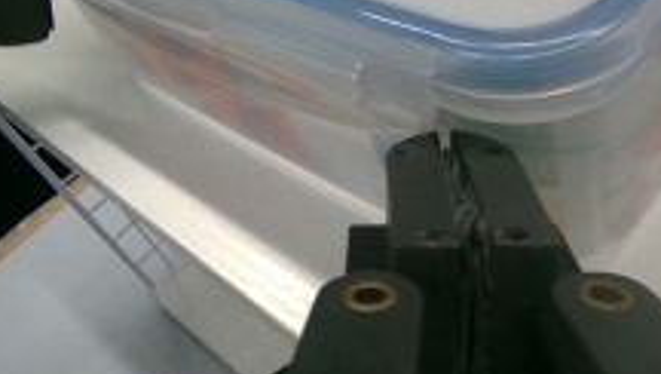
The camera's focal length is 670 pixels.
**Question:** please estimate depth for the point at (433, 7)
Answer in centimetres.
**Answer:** about 9.9 centimetres

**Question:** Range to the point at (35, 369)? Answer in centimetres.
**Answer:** about 43.9 centimetres

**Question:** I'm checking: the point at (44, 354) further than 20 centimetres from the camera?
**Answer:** yes

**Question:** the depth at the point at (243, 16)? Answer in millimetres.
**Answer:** about 124 millimetres

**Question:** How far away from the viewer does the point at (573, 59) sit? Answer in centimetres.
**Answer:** about 8.8 centimetres

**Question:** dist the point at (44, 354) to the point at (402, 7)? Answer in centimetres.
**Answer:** about 41.4 centimetres

